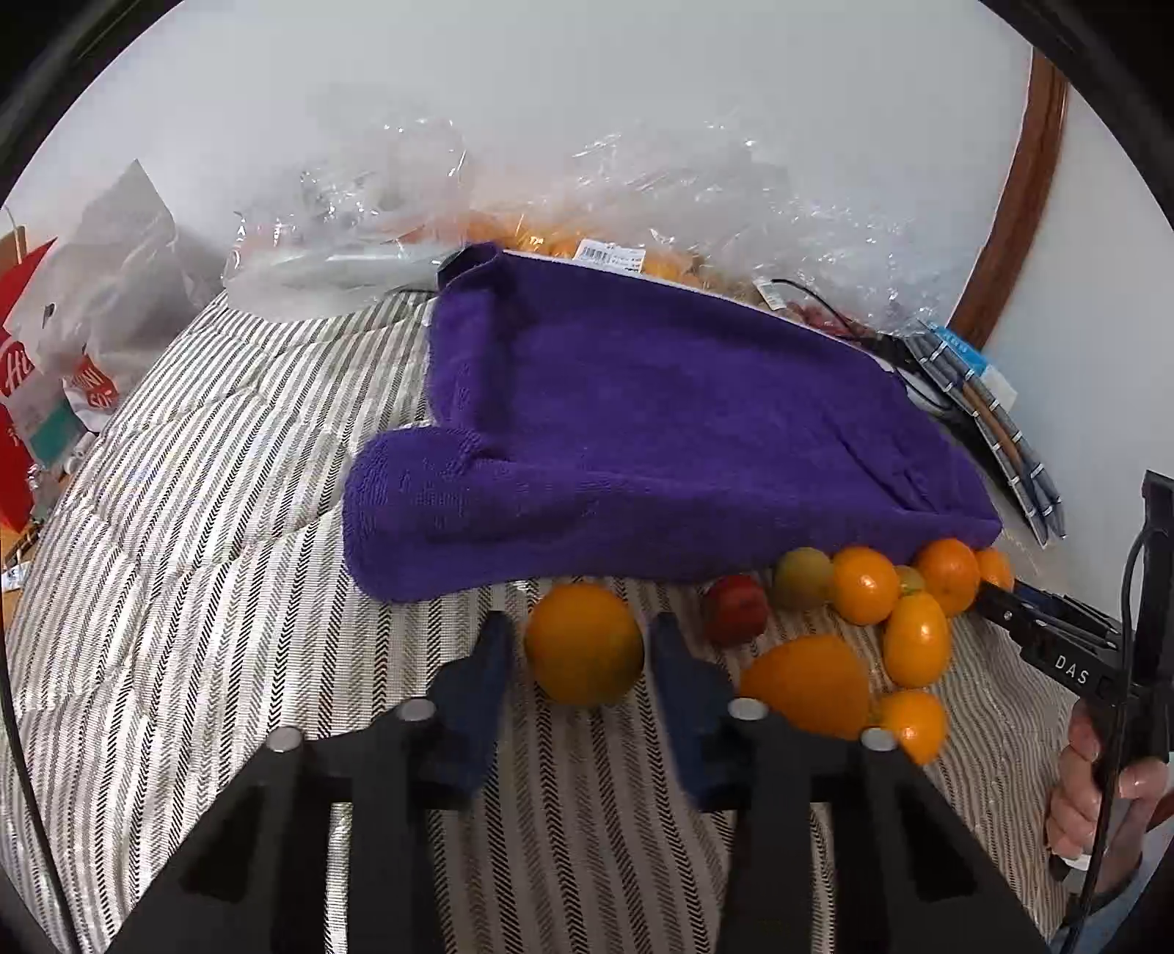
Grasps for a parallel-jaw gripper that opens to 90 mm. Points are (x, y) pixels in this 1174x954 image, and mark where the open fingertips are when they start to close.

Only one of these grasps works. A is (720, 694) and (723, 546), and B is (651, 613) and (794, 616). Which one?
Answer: B

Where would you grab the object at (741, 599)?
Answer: [[679, 614], [771, 609]]

